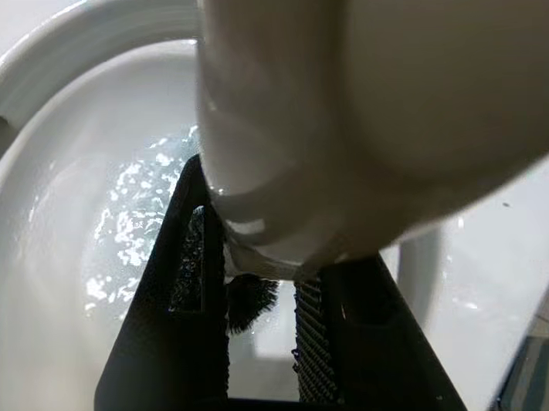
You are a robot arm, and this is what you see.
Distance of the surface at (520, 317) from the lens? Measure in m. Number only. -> 0.285
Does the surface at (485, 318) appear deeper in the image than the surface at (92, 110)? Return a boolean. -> false
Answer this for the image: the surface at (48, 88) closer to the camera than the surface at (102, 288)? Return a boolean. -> true
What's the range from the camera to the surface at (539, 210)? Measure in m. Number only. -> 0.295
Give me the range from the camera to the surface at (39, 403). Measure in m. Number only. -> 0.335
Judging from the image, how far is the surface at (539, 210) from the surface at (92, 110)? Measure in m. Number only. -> 0.293
